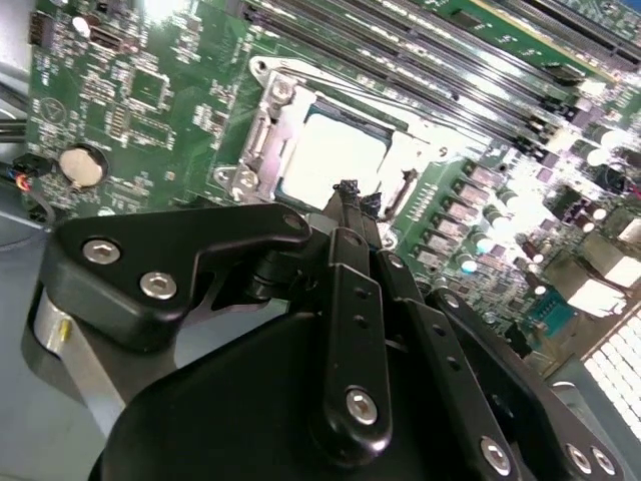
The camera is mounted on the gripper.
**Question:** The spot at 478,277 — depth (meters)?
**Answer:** 0.229 meters

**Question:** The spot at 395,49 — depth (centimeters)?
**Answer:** 16.9 centimeters

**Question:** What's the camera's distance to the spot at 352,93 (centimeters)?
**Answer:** 17.9 centimeters

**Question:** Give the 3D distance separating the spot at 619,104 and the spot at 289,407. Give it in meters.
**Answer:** 0.206 meters

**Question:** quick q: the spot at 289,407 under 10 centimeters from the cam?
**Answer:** yes

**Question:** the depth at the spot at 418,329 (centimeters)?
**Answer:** 9.1 centimeters

